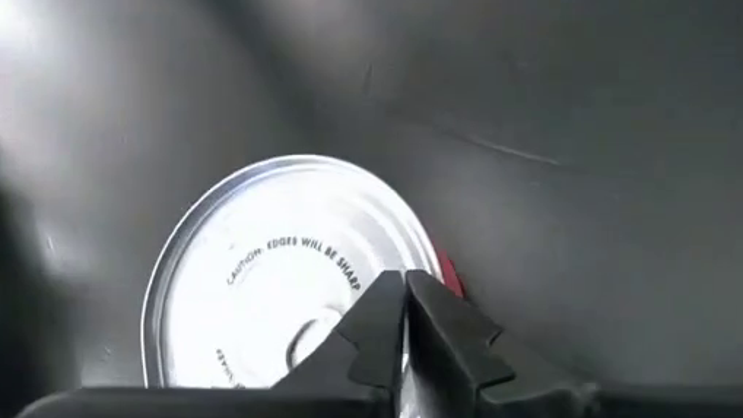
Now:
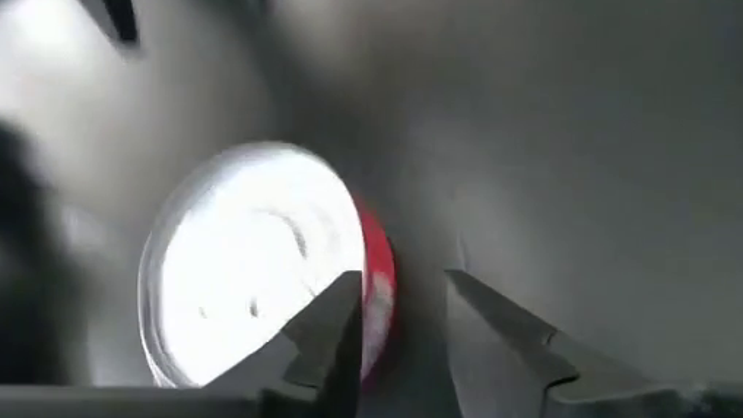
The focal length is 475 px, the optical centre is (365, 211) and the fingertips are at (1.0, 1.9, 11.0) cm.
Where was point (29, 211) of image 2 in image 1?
[0, 227]
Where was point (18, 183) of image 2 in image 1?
out of view
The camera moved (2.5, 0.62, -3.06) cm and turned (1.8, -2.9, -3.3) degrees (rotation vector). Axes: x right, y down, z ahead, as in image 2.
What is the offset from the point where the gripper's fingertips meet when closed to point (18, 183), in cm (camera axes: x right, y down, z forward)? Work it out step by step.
Same point in image 1: out of view, so can't triangulate
Estimated depth: about 27.0 cm
Right of the camera: about -20.0 cm
Down from the camera: about -1.6 cm
Offset = (right, down, depth) - fingertips = (-20.0, -1.6, 27.0) - (1.0, 1.9, 11.0) = (-21.0, -3.5, 16.0) cm
If I closed now, would that point be between the fingertips? no
